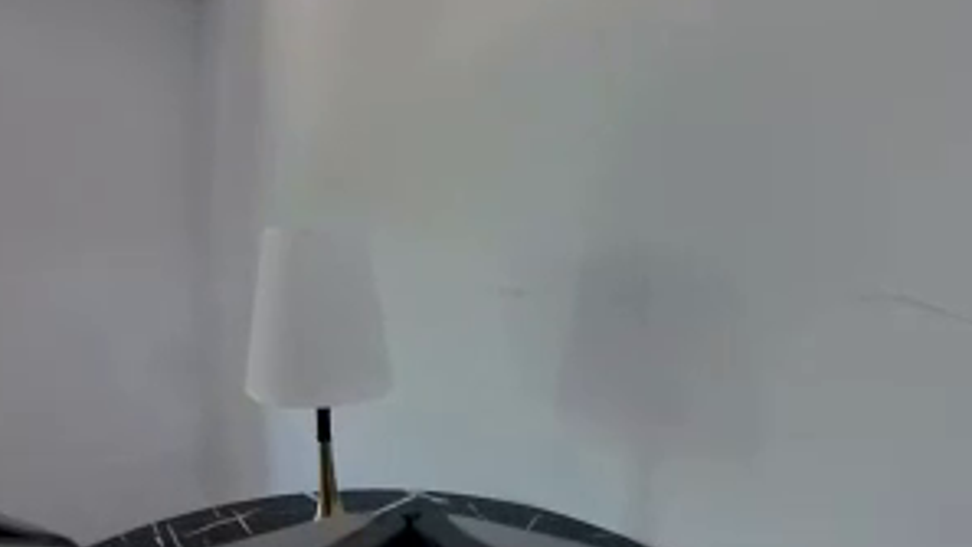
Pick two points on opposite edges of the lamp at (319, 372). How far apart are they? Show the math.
Actual size ≈ 14.2 cm
Endpoints: (250, 366), (390, 379)
Size in the image = √((390 − 250)² + (379 − 366)²) = 141 px
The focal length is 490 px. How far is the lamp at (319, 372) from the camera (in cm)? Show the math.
Depth = focal length × actual size ÷ size in the image = 490 × 14.2 ÷ 141 = 49.3 cm
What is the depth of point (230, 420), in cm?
142.1
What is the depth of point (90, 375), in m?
1.376
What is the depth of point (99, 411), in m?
1.397
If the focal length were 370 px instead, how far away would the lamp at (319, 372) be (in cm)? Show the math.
Depth = focal length × actual size ÷ size in the image = 370 × 14.2 ÷ 141 = 37.3 cm
